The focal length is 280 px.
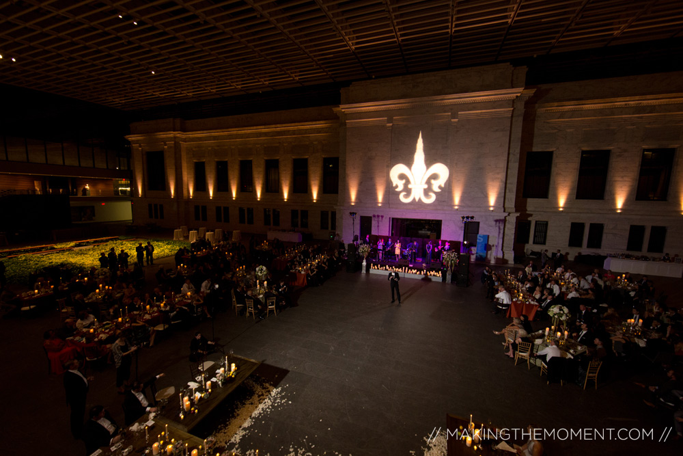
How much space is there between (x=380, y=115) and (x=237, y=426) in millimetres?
19389

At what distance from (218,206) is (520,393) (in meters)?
29.4

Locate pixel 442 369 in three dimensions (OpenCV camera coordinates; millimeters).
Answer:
(2621, 3678, 7234)

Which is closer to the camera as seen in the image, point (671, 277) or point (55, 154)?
point (671, 277)

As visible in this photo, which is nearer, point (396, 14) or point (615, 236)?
point (396, 14)

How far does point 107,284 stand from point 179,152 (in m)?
22.0

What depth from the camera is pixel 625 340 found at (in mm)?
7453

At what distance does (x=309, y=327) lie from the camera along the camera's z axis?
31.1 ft

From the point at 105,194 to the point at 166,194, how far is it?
11.8m

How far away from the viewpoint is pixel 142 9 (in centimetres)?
1273

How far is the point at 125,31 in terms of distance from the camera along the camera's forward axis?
46.0ft

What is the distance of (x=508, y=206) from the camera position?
18.5 m

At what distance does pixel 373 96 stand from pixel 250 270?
14.6 m

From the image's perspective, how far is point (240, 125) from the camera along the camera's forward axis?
1081 inches

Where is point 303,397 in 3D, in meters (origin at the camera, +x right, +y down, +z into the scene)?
(-0.84, 3.77, 6.19)

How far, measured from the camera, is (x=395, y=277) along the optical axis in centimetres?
1142

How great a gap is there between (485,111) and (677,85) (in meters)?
10.7

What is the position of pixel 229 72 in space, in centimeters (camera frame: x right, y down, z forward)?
(-788, -1094, 1962)

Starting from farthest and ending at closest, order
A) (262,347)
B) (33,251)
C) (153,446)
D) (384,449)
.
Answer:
(33,251) → (262,347) → (384,449) → (153,446)

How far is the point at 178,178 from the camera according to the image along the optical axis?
1185 inches

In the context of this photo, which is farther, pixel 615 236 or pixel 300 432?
pixel 615 236

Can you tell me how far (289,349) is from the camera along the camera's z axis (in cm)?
809

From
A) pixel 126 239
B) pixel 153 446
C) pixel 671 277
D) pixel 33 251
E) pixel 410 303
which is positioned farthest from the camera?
pixel 126 239
